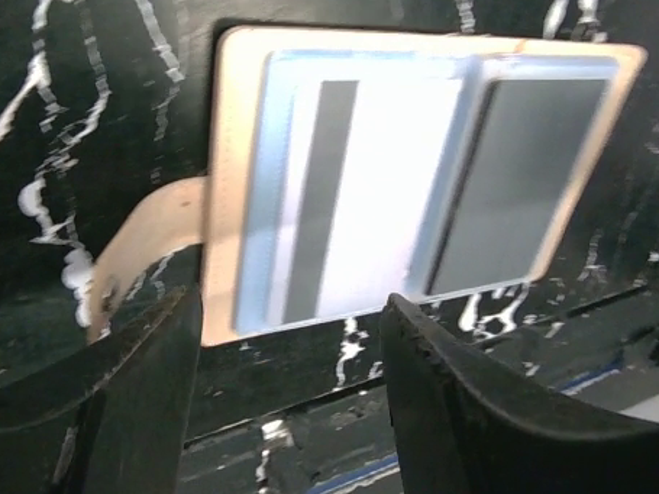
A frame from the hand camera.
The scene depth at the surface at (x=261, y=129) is 15.4 cm.
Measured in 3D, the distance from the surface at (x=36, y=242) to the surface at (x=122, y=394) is 7.8 cm.
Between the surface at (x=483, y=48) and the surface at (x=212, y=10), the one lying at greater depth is the surface at (x=483, y=48).
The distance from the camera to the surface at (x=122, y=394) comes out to 8.5 cm.
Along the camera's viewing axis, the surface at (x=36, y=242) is 14.4 cm out.
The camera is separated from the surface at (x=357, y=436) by 28.1 cm.
